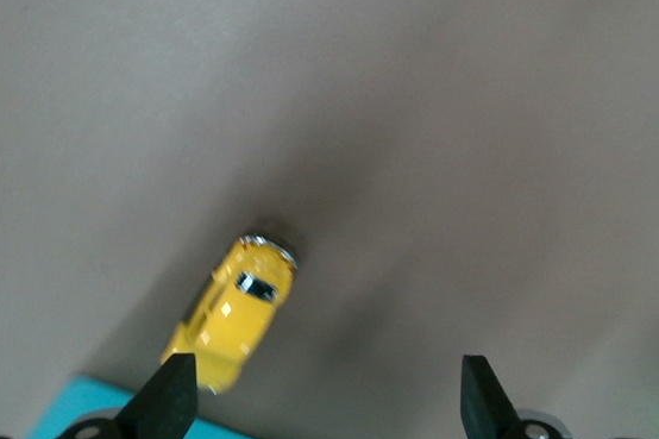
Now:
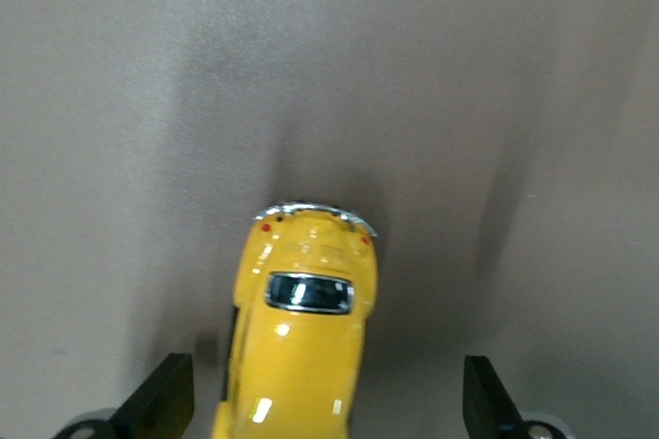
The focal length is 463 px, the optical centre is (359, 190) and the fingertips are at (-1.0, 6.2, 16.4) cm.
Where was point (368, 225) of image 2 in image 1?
[294, 261]
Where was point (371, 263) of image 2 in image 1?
[289, 281]
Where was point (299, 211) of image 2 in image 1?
[264, 244]
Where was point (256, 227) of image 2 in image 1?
[238, 245]
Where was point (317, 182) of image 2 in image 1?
[276, 229]
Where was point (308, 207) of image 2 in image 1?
[268, 243]
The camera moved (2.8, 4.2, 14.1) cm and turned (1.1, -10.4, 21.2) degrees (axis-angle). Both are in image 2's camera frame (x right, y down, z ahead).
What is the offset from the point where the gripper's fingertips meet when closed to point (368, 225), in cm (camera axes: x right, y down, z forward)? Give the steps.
Match in image 1: (294, 261)
Lens distortion: small
Corrected for the turn = (294, 261) rotated by (-1.1, 10.4, -21.2) degrees = (408, 273)
Parallax in y = 273 - 225 = 48 px
Pixels from centre = 273 - 190 = 83 px
Depth = (focal length * move down - pixels from centre * move ahead) / parallax = (463 * 4.2 - 83 * 14.1) / 48 = (1944.6 - 1170.3) / 48 = 774.3 / 48 = 16.1 cm
Right of the camera = (x - centre x) * depth / focal length = (368 - 359) * 16.1 / 463 = 0.3 cm
Down from the camera = (y - centre y) * depth / focal length = (225 - 190) * 16.1 / 463 = 1.2 cm
From the fingertips = (right, down, depth) - fingertips = (0.3, 1.2, 16.1) - (-1.0, 6.2, 16.4) = (1.3, -5.0, -0.3) cm
Between the fingers? no
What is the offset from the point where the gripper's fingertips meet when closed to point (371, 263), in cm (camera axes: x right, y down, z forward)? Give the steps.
Match in image 1: (289, 281)
Lens distortion: small
Corrected for the turn = (289, 281) rotated by (-1.1, 10.4, -21.2) degrees = (411, 293)
Parallax in x = 411 - 371 = 40 px
Pixels from centre = 411 - 359 = 52 px
Depth = (focal length * move right - pixels from centre * move ahead) / parallax = (463 * 2.8 - 52 * 14.1) / 40 = (1296.4 - 733.2) / 40 = 563.2 / 40 = 14.1 cm
Right of the camera = (x - centre x) * depth / focal length = (371 - 359) * 14.1 / 463 = 0.4 cm
Down from the camera = (y - centre y) * depth / focal length = (263 - 190) * 14.1 / 463 = 2.2 cm
From the fingertips = (right, down, depth) - fingertips = (0.4, 2.2, 14.1) - (-1.0, 6.2, 16.4) = (1.4, -4.0, -2.3) cm
Between the fingers? no
